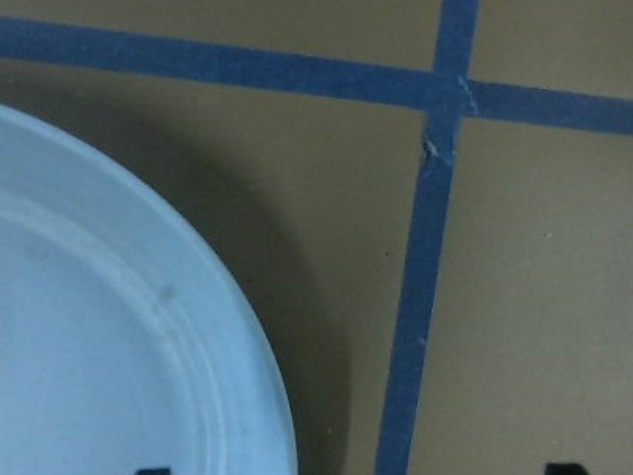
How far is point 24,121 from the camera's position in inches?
6.27

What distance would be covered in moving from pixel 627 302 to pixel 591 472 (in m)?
0.053

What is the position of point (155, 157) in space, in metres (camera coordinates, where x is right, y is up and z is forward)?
(-0.042, 0.021, 0.188)

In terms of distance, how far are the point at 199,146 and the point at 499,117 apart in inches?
3.20

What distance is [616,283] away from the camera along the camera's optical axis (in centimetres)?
21.2

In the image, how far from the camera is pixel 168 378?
194mm

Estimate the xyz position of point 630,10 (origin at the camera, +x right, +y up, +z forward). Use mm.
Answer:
(85, 62, 198)

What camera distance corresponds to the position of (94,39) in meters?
0.181

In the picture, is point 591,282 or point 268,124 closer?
point 268,124

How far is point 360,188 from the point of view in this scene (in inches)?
7.74

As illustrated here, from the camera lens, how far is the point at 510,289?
20.8 cm

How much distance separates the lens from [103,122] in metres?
0.185

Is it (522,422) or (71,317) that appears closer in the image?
(71,317)

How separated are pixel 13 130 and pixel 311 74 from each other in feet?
0.245

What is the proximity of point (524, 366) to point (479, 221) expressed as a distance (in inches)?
1.79

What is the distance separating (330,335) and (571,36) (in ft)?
0.342

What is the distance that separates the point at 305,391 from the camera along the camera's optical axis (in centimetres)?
20.4

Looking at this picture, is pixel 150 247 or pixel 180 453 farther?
pixel 180 453

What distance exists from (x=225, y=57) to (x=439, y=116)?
59mm

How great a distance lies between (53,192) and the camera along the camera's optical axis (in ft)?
0.566

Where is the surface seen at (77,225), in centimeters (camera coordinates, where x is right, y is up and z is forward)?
(-5.9, 0.3, 17.8)
